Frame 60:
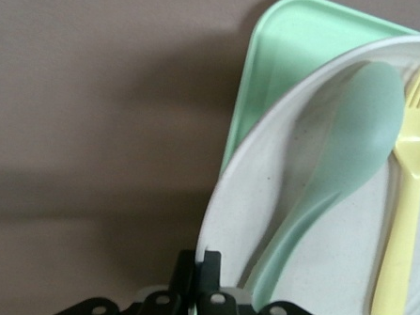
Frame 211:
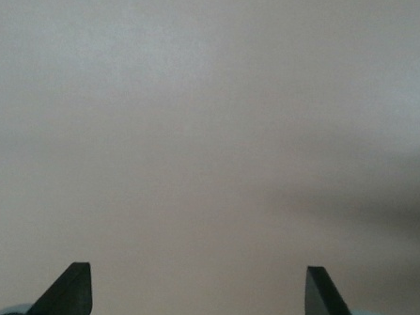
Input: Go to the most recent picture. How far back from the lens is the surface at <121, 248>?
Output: Approximately 624 millimetres.
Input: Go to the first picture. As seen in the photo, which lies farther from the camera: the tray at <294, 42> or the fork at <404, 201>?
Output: I think the tray.
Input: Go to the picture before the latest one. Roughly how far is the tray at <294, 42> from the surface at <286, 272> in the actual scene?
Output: It's about 141 millimetres.
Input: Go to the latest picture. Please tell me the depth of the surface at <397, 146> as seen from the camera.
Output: Close to 550 millimetres.
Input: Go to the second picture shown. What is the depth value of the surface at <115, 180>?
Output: Its depth is about 603 millimetres.
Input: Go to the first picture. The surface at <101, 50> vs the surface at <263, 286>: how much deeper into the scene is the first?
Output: The surface at <101, 50> is 28 millimetres farther back.
